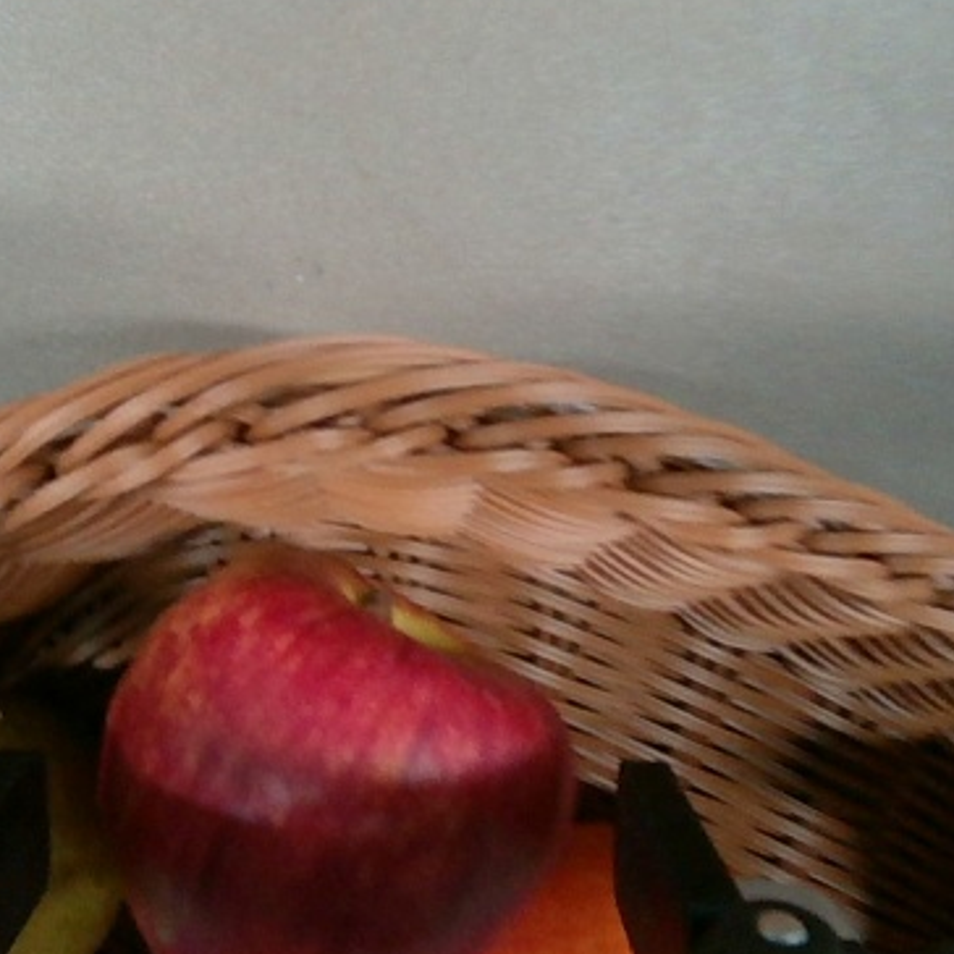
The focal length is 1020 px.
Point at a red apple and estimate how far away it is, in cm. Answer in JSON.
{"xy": [331, 792], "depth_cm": 13.4}
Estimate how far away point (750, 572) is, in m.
0.170
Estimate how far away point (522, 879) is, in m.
0.145
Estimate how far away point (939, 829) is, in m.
0.217
